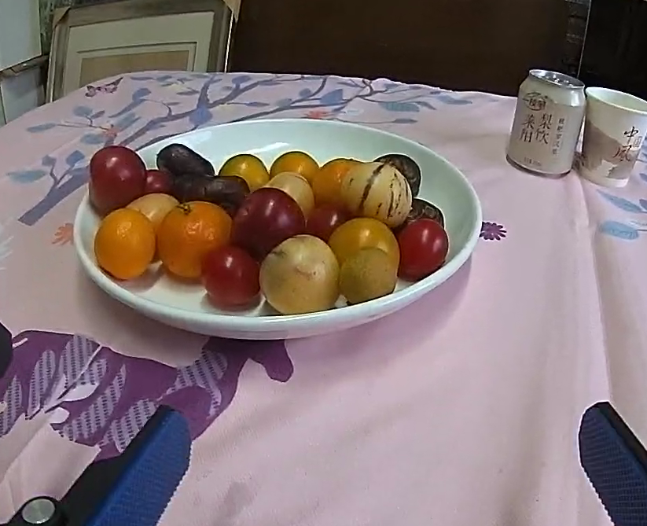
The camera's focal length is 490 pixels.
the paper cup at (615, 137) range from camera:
37 cm
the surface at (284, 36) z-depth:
113 cm
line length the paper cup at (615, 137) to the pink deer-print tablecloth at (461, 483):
35 cm
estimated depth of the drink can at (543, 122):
38 cm
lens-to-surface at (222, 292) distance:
24 cm
